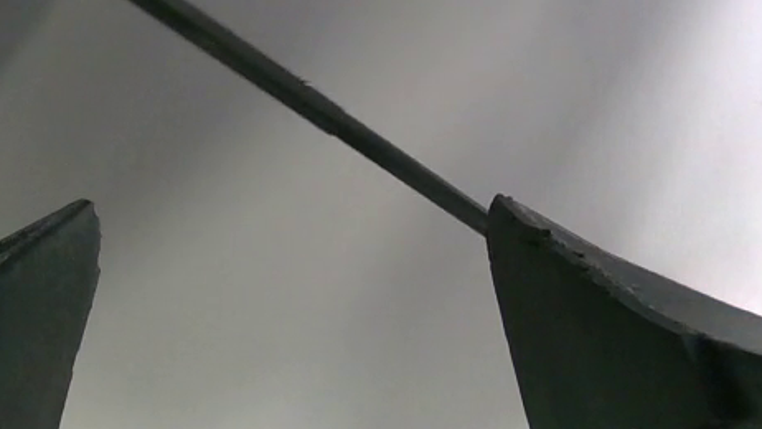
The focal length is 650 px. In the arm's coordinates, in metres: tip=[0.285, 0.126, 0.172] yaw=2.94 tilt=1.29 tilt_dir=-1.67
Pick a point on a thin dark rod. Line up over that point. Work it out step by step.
Thin dark rod: pixel (230, 51)
Going straight down, the gripper lands at: (423, 307)
Gap right in the picture ≈ -0.100 m
Gap up in the picture ≈ 0.147 m
Picture right, in the arm's axes = (cos(yaw), sin(yaw)) = (cos(2.94), sin(2.94)) = (-0.980, 0.200)
Picture up, in the arm's axes = (-sin(yaw), cos(yaw)) = (-0.200, -0.980)
Move = gap right · picture right + gap up · picture up = -0.100 · (-0.980, 0.200) + 0.147 · (-0.200, -0.980) = (0.069, -0.164) m
New position = tip + move = (0.285, 0.126) + (0.069, -0.164) = (0.354, -0.038) m
Distance to move = √(0.069² + (-0.164)²) = 0.178 m
Lined up before the move (within 0.02 m)? 0.178 ≥ 0.02, so no
